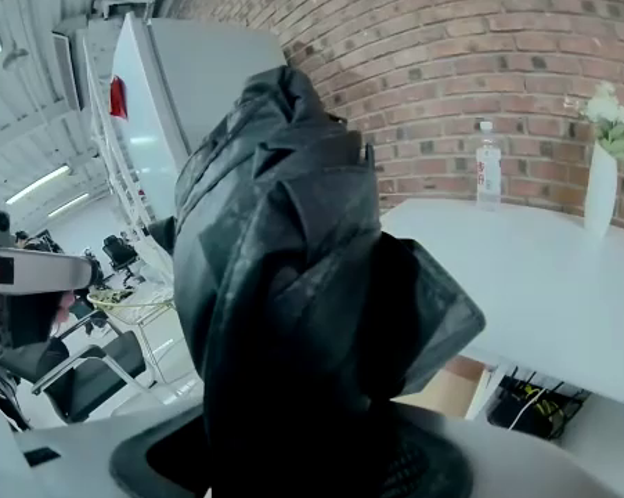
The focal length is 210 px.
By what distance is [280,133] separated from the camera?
7.3 cm

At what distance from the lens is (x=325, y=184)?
0.068 meters

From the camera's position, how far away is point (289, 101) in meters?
0.077

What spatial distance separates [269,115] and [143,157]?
2.627 ft

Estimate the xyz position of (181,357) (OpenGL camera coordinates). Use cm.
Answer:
(-94.0, -76.1, -120.0)

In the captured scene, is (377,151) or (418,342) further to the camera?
(377,151)

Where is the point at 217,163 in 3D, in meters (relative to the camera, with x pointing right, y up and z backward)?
(-0.035, 0.034, -0.075)

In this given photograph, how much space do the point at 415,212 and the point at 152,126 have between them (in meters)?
0.751

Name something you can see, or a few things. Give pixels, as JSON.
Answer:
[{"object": "umbrella", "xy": [291, 277]}]

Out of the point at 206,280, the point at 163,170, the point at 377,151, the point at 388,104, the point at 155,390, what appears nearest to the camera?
the point at 206,280

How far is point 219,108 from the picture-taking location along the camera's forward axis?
52.8cm

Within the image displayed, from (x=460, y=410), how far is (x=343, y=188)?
17.56 inches

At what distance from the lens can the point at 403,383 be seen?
0.219 feet

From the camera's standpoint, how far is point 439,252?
1.176ft

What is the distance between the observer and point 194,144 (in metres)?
0.485

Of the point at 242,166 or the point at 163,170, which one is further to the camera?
the point at 163,170

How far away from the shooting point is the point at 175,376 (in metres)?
1.024

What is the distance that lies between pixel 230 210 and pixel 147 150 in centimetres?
73.8
